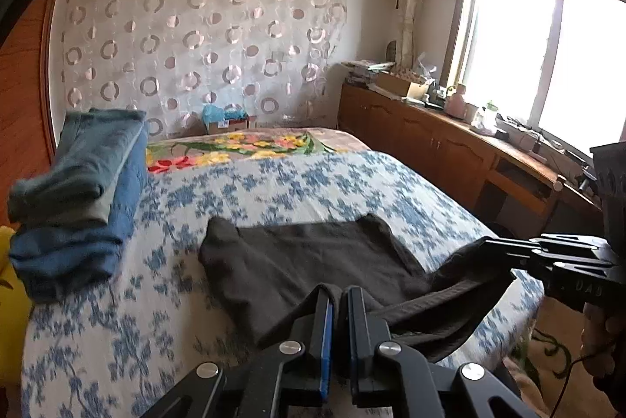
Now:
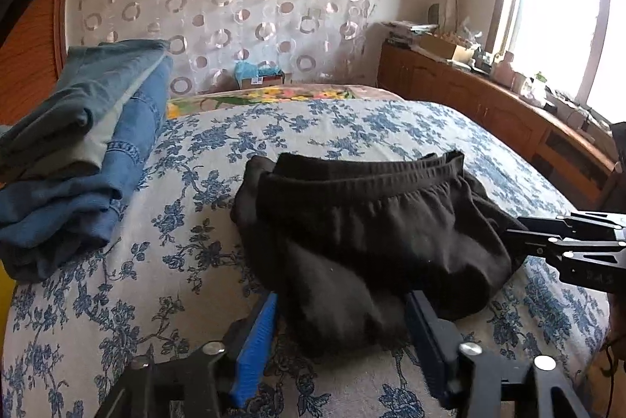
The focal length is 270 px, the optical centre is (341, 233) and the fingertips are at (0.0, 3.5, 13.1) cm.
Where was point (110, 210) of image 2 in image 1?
[114, 253]
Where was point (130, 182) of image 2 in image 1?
[127, 232]
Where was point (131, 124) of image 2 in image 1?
[125, 189]
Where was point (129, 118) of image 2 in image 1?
[123, 184]
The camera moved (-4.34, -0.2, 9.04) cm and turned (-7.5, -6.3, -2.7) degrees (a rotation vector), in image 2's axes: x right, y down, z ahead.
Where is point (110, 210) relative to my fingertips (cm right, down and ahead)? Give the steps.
In image 1: (114, 253)
Lens distortion: too large to triangulate
Depth by eye ≈ 15.4 cm
Right of the camera ≈ -18.1 cm
Down from the camera ≈ -1.8 cm
From the fingertips = (right, down, depth) - fingertips = (-18.1, -1.8, 15.4) - (0.0, 3.5, 13.1) = (-18.1, -5.3, 2.3) cm
Between the fingers? no
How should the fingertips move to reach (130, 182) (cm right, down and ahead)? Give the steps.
In image 1: (127, 232)
Lens distortion: too large to triangulate
Depth by eye ≈ 16.8 cm
Right of the camera ≈ -17.2 cm
Down from the camera ≈ -4.2 cm
From the fingertips = (right, down, depth) - fingertips = (-17.2, -4.2, 16.8) - (0.0, 3.5, 13.1) = (-17.2, -7.7, 3.7) cm
Between the fingers? no
